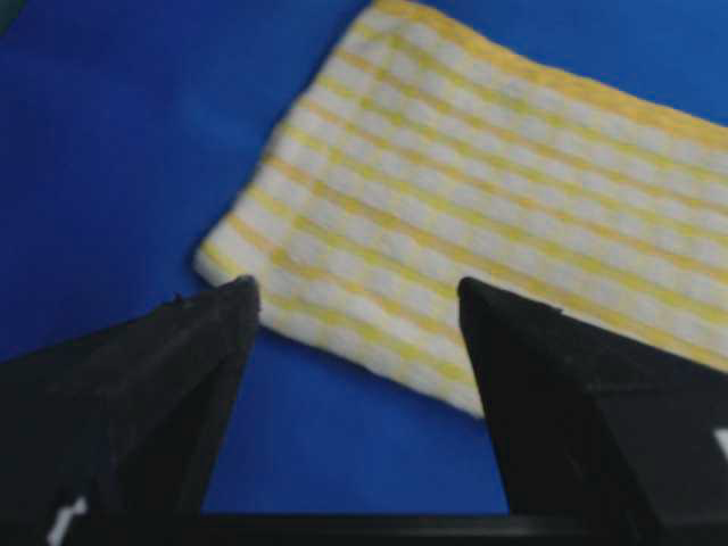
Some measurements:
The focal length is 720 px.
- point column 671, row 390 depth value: 9.2 centimeters
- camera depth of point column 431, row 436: 22.6 centimeters
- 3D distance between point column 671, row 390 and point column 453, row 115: 19.6 centimeters
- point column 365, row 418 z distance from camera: 22.9 centimeters
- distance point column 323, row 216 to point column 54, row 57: 12.7 centimeters
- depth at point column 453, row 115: 27.3 centimeters
